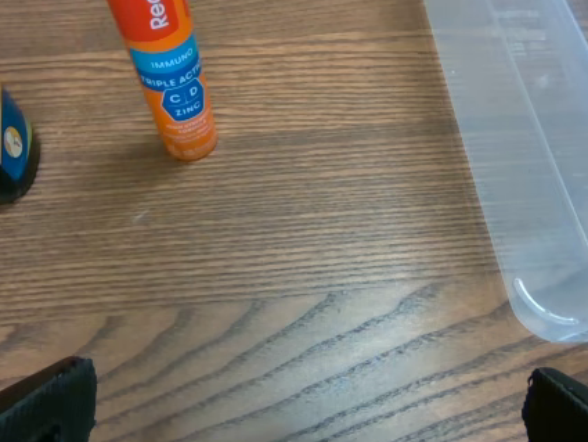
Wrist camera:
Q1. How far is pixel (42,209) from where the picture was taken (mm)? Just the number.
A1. 218

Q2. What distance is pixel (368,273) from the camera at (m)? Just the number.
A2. 0.202

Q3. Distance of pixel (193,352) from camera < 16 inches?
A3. Yes

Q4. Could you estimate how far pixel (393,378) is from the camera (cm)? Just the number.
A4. 18.1

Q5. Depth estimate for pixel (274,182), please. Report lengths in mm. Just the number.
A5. 225

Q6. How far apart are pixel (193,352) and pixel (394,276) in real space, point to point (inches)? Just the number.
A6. 3.7

